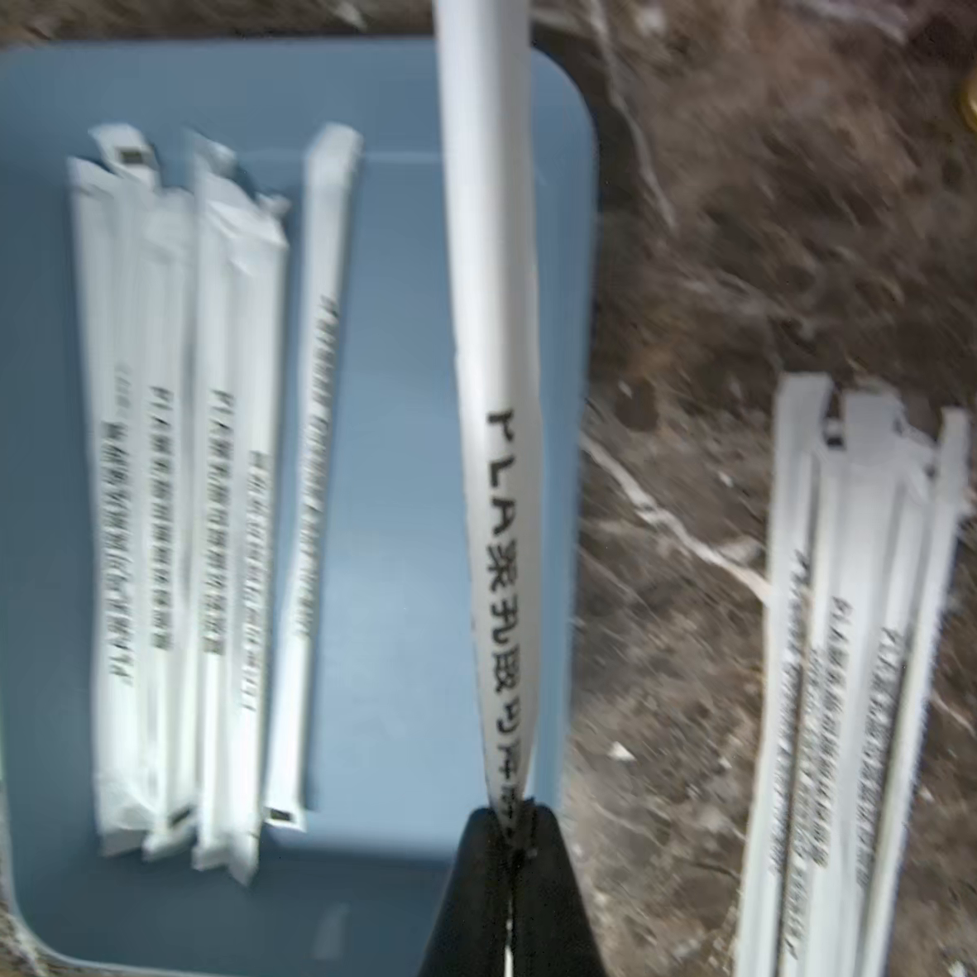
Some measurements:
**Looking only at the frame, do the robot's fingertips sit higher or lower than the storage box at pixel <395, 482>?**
Lower

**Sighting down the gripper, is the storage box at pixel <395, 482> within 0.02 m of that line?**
No

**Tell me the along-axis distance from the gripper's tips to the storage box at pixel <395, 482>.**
0.122 m

